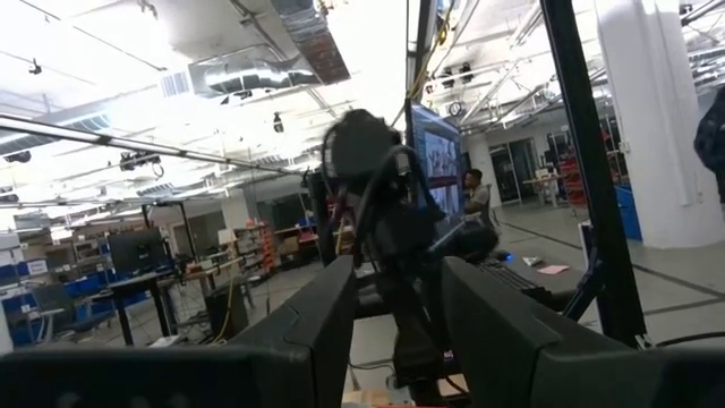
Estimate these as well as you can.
Input: Find the distance between the surface at column 212, row 36 and the camera.
Output: Roughly 3.43 m
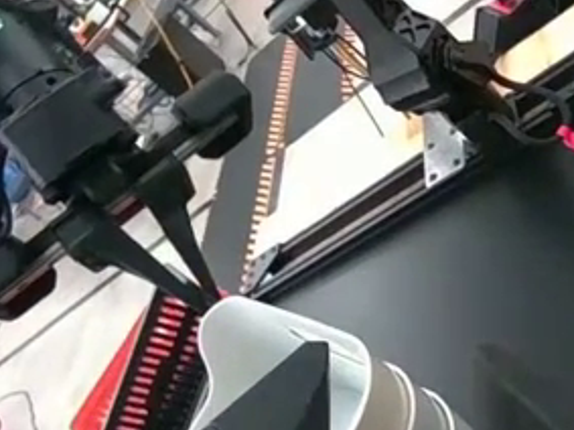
Input: Find the distance between the surface at column 222, row 63 and the camera.
Output: Roughly 4.51 m
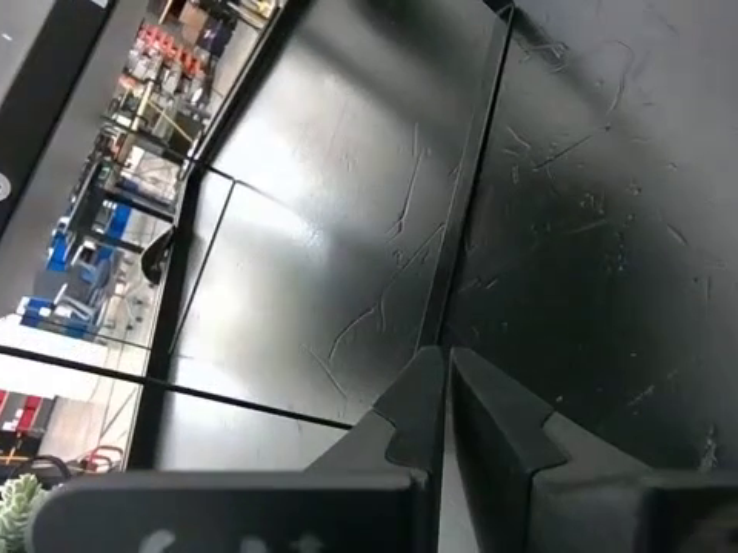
Input: Find the distance between the surface at column 342, row 134 and the camera.
Output: Roughly 0.31 m
